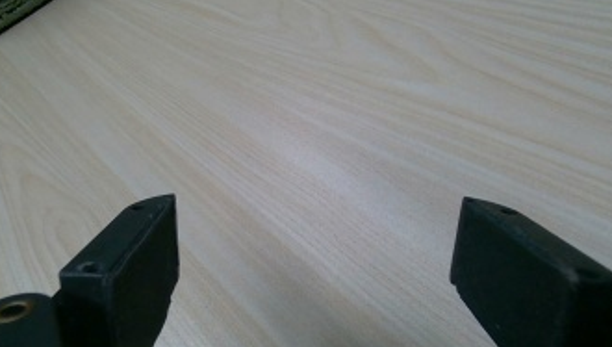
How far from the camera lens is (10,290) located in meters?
0.168

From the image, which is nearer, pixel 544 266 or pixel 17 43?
pixel 544 266

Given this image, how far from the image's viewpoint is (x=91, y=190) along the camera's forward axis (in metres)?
0.196

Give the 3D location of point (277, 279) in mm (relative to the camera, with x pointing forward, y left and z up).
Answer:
(148, 11, -39)

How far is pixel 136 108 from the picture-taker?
0.227 m

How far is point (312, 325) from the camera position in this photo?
136mm

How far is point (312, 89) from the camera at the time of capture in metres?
0.205

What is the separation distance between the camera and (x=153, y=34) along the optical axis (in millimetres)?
272

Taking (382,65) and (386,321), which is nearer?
(386,321)

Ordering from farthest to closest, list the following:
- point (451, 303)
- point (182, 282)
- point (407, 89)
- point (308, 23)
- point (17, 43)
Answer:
point (17, 43), point (308, 23), point (407, 89), point (182, 282), point (451, 303)

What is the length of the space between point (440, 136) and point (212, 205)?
101mm

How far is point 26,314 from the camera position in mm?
58

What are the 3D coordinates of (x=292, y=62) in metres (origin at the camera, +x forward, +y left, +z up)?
(0.221, 0.008, 0.060)

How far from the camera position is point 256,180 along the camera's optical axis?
0.177m

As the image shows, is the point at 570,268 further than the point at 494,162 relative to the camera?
No

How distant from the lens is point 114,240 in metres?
0.072

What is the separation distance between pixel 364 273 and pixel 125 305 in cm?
9.4

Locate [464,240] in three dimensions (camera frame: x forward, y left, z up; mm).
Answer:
(93, -36, -15)

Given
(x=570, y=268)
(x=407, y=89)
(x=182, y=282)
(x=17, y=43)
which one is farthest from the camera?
(x=17, y=43)

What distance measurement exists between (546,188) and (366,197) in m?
0.063

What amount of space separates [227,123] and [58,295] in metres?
0.148

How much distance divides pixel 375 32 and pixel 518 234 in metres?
0.167
